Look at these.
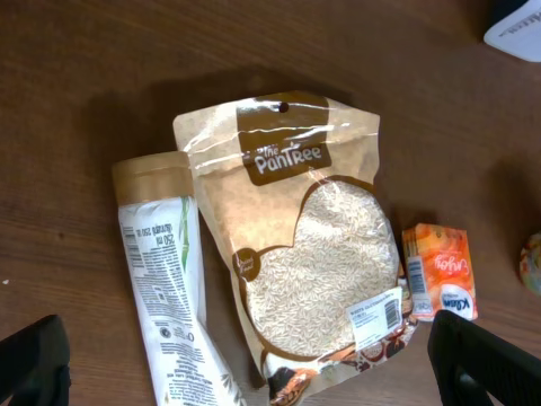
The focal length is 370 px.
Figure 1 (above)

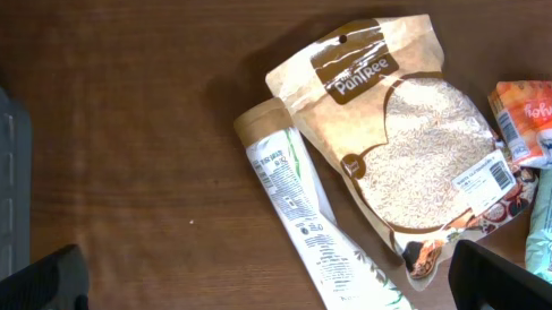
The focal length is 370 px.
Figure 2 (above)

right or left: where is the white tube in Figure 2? right
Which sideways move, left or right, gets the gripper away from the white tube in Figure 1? right
